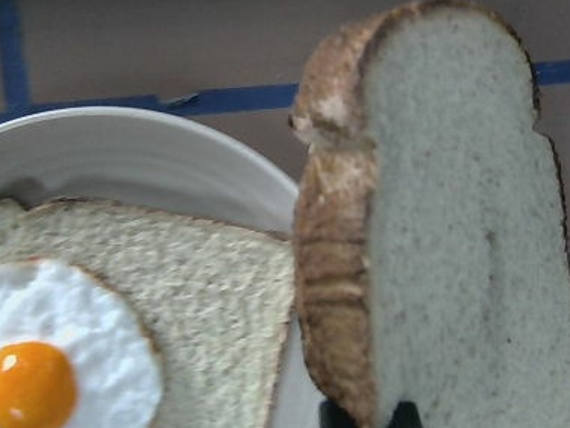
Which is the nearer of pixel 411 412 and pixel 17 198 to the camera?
pixel 411 412

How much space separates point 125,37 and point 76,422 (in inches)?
5.92

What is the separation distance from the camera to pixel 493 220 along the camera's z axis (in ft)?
0.582

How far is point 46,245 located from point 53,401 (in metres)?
0.058

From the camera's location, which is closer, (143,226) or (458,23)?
(458,23)

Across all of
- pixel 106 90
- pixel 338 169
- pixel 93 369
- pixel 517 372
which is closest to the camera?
pixel 338 169

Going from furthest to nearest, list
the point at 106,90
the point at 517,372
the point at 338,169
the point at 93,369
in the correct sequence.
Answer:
the point at 106,90, the point at 93,369, the point at 517,372, the point at 338,169

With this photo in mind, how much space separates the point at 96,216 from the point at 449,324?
15.7 centimetres

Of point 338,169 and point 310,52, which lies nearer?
point 338,169

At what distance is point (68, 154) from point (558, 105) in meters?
0.206

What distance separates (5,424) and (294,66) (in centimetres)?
17.5

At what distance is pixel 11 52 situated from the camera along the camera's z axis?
0.933ft

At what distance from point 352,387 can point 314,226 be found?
3.4cm

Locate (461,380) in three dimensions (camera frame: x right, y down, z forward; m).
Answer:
(0.042, 0.040, 0.168)

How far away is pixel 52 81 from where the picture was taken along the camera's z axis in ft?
0.940

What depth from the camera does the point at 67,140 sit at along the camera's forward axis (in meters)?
0.268

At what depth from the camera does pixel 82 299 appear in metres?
0.267

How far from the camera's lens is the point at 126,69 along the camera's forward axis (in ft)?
0.946

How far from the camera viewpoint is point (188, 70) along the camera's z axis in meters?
0.290

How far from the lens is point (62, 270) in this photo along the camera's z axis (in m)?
0.268

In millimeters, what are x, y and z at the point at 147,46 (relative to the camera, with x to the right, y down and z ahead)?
(-56, -68, 288)

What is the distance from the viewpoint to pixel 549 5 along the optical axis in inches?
11.83

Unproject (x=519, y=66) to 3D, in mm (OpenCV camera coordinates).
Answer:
(60, -38, 178)
